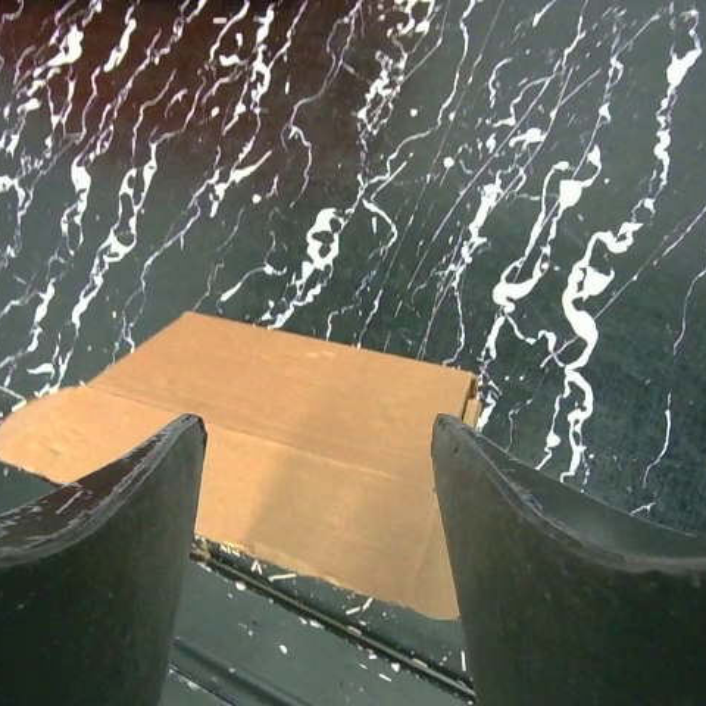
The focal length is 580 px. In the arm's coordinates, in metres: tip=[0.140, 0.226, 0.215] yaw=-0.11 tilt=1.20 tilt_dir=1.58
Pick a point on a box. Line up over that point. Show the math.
Box: at (318, 486)
Spot straight below the gripper: (386, 472)
Offset right in the picture ≈ -0.026 m
Offset up in the picture ≈ -0.005 m
Picture right, in the arm's axes = (cos(yaw), sin(yaw)) = (cos(-0.11), sin(-0.11)) = (0.994, -0.110)
Picture up, in the arm's axes = (-sin(yaw), cos(yaw)) = (0.110, 0.994)
Move = offset right × picture right + offset up × picture up = -0.026 × (0.994, -0.110) + (-0.005) × (0.110, 0.994) = (-0.026, -0.002) m
New position = tip + move = (0.140, 0.226) + (-0.026, -0.002) = (0.114, 0.224) m
Distance to move = √((-0.026)² + (-0.002)²) = 0.026 m
Lined up before moving (within 0.02 m)? 0.026 ≥ 0.02, so no
